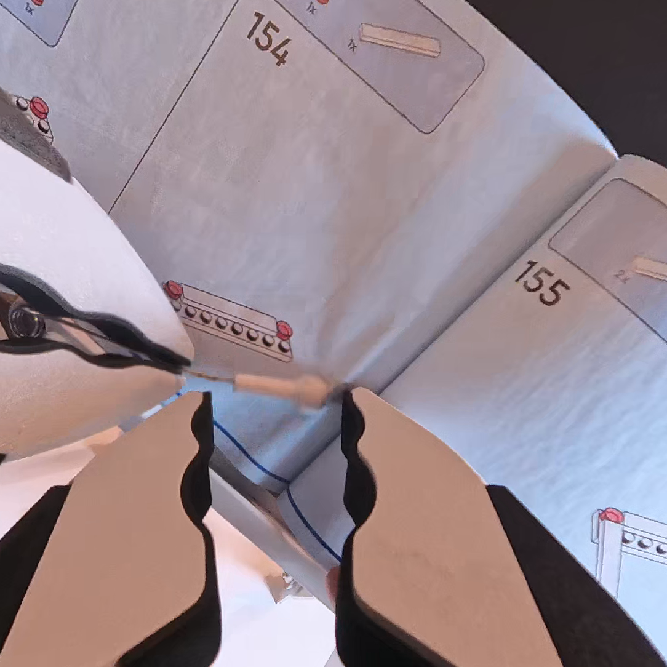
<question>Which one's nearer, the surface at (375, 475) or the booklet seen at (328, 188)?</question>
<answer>It's the surface at (375, 475).</answer>
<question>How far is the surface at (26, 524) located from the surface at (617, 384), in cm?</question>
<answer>~12.5 cm</answer>
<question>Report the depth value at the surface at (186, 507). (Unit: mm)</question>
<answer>It's about 83 mm away.</answer>
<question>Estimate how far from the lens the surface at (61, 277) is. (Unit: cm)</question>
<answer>Estimated at 10.1 cm.</answer>
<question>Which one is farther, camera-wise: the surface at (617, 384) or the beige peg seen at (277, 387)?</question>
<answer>The beige peg seen at (277, 387) is more distant.</answer>
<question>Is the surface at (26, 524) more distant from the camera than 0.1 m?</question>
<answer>no</answer>
